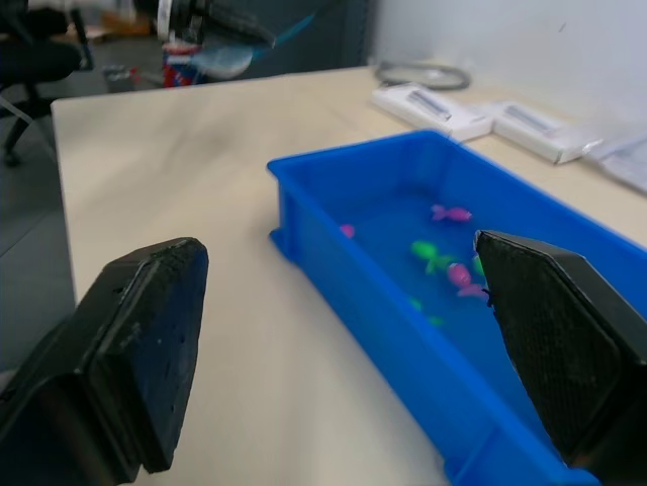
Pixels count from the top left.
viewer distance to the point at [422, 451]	0.235 m
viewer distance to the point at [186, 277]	0.079 m
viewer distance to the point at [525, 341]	0.077 m
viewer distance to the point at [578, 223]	0.310 m
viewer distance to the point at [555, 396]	0.068 m
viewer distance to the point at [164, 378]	0.066 m
